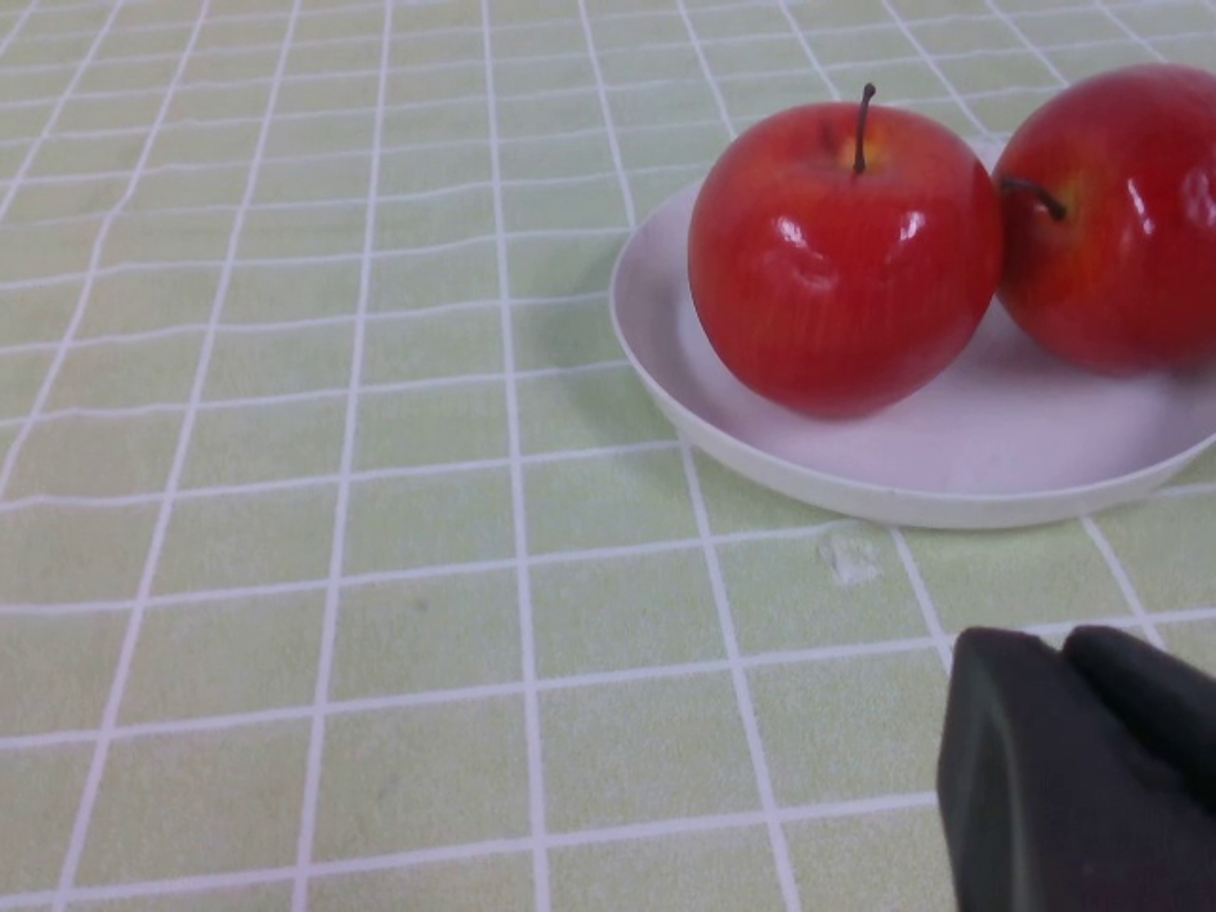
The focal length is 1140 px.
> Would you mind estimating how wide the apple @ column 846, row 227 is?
Around 3.1 in.
